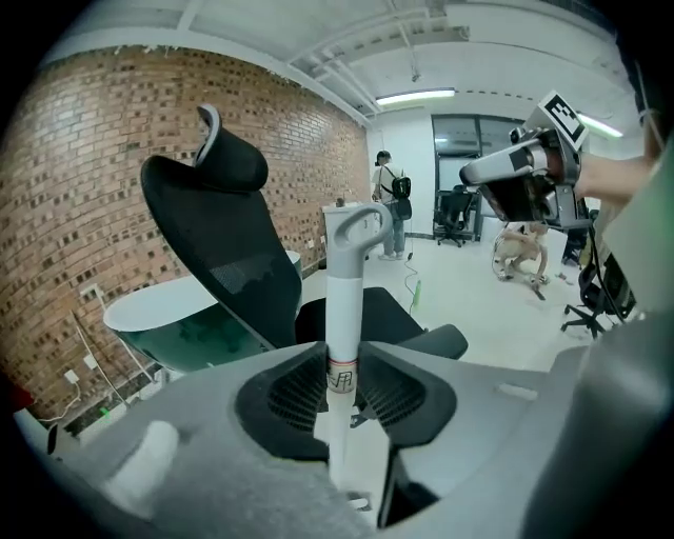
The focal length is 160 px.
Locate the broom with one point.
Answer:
[344,279]

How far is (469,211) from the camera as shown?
2.498 m

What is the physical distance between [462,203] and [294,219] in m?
2.738

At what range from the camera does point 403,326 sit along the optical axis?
0.579 metres

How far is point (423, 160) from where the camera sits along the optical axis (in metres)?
2.581

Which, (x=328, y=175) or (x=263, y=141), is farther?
(x=328, y=175)

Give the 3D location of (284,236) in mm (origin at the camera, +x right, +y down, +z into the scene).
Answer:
(-568, -310, 1602)

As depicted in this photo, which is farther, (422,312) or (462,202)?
(462,202)

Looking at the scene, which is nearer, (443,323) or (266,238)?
(266,238)

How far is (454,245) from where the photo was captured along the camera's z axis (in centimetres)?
259.2

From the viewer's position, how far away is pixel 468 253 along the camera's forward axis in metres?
2.214

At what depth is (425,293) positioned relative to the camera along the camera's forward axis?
1.429 metres

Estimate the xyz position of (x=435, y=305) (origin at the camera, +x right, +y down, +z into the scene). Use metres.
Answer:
(0.837, 0.349, 1.243)

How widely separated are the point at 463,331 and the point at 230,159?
1511mm

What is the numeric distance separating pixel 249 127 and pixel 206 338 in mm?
1587

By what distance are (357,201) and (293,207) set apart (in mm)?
1602

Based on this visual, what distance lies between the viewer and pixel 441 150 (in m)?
2.417

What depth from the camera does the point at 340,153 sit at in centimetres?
218.2
